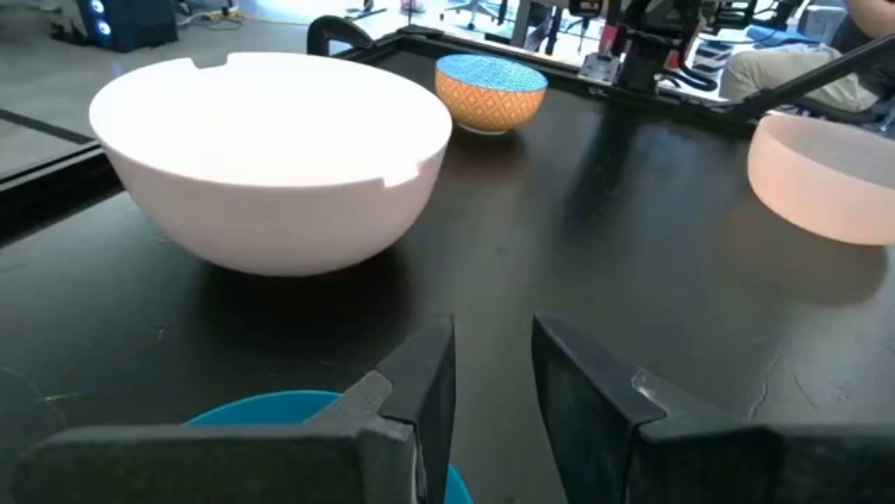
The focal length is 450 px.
gripper lateral delta to the small teal bowl located at [277, 408] - Left: 79 mm.
gripper lateral delta to the pale pink bowl located at [825, 189] - Right: 324 mm.
gripper lateral delta to the cream bowl located at [274, 149] - Left: 148 mm.
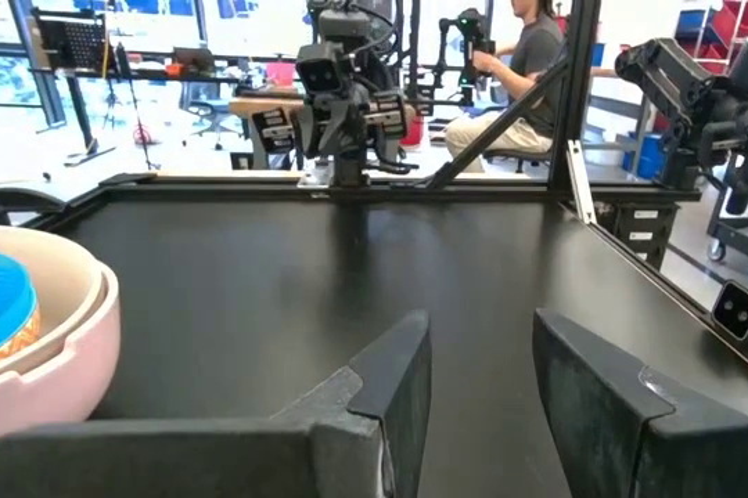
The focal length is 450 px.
gripper lateral delta to the small teal bowl located at [13, 285] - Left: 268 mm.
gripper lateral delta to the pale pink bowl located at [50, 394] - Left: 210 mm.
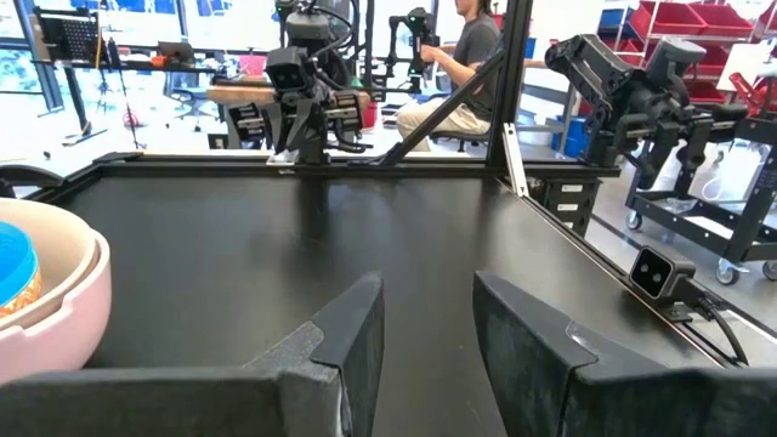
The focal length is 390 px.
gripper lateral delta to the pale pink bowl located at [52, 346] - Left: 209 mm.
gripper lateral delta to the small teal bowl located at [17, 250] - Left: 267 mm.
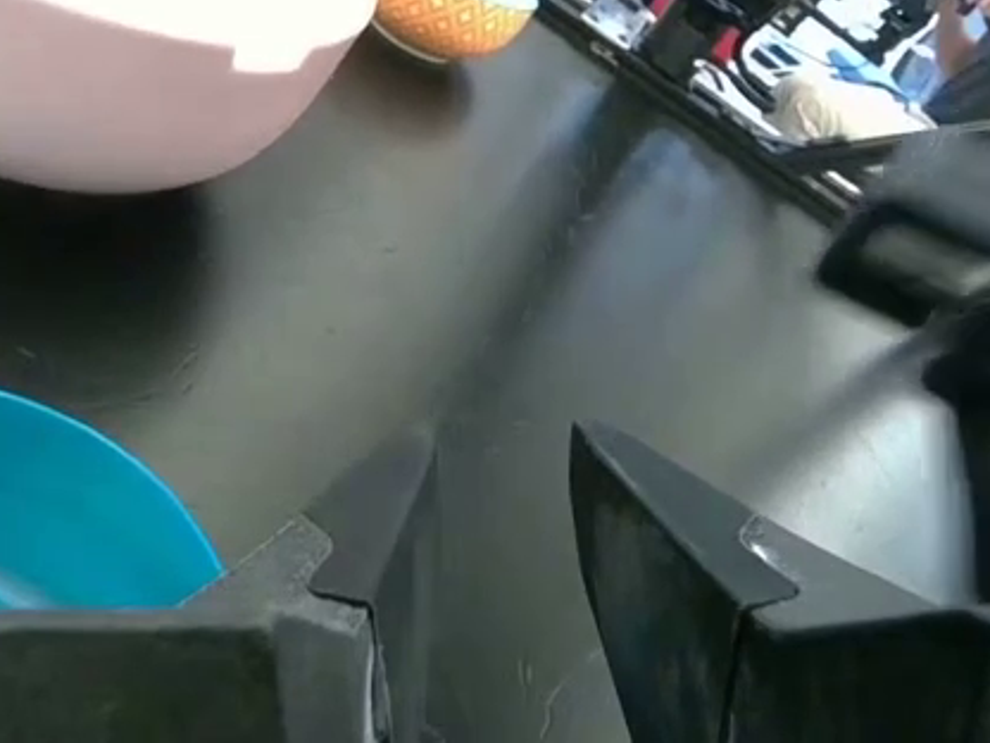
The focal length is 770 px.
gripper lateral delta to the pale pink bowl located at [74, 32] - Left: 94 mm.
